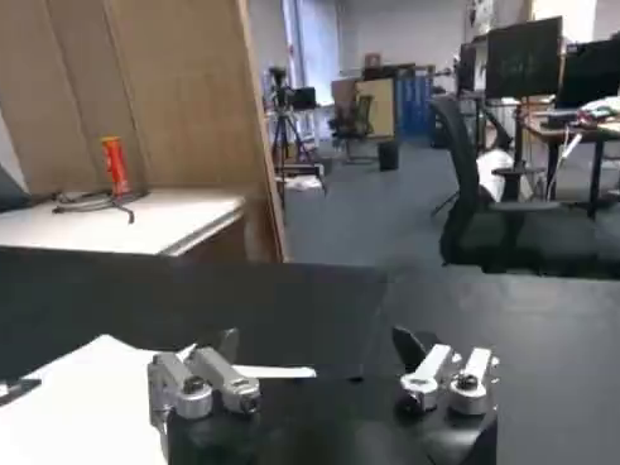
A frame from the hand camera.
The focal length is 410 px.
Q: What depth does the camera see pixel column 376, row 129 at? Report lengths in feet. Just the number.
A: 22.7
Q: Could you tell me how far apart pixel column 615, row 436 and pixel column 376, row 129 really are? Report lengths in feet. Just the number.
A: 22.7
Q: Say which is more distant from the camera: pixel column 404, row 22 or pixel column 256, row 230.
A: pixel column 404, row 22
